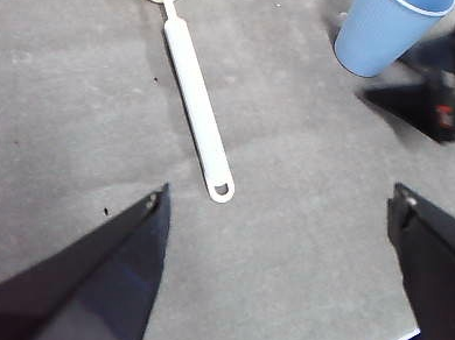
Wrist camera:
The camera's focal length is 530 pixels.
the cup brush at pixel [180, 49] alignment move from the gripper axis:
8.3 cm to the left and 4.5 cm down
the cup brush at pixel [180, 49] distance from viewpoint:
43.7 cm
